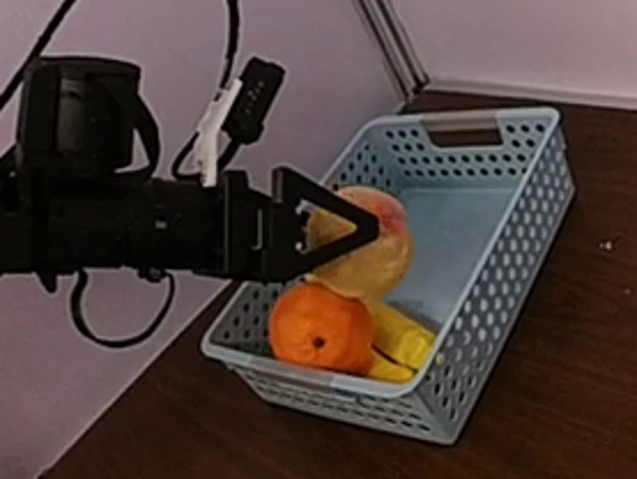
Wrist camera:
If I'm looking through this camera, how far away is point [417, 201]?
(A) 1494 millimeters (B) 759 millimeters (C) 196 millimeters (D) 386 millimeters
B
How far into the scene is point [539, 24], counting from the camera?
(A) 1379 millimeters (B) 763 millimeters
B
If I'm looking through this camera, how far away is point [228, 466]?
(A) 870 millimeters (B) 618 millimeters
B
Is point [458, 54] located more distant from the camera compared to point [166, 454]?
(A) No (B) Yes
B
